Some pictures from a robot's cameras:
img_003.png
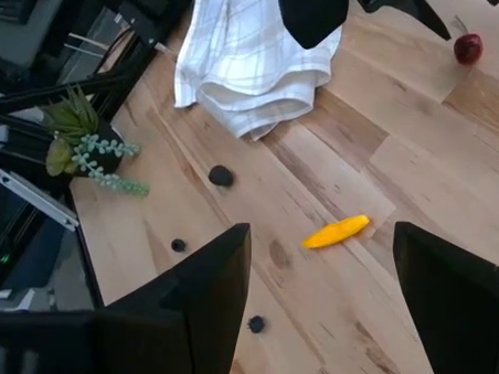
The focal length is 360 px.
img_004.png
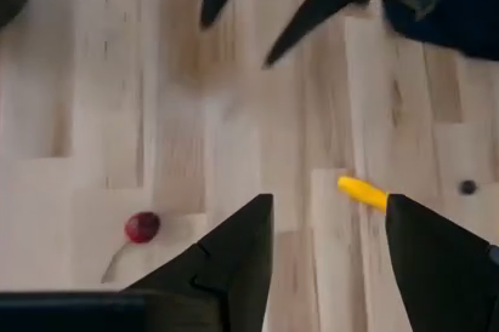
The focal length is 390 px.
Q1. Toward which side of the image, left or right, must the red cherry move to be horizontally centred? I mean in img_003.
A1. left

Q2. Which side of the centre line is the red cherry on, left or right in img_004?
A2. left

